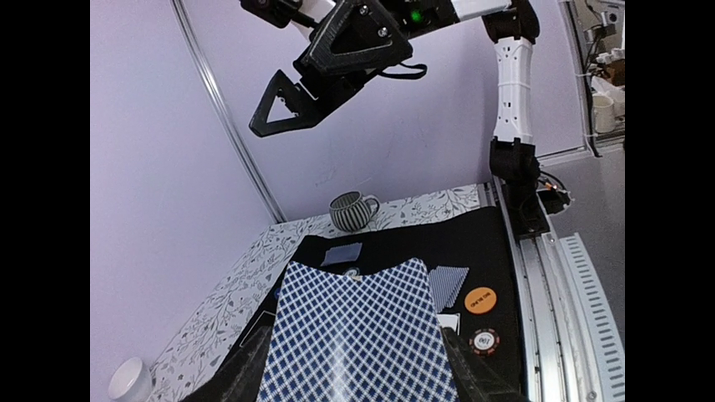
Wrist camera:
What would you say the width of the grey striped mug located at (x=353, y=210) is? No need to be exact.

Approximately 5 in

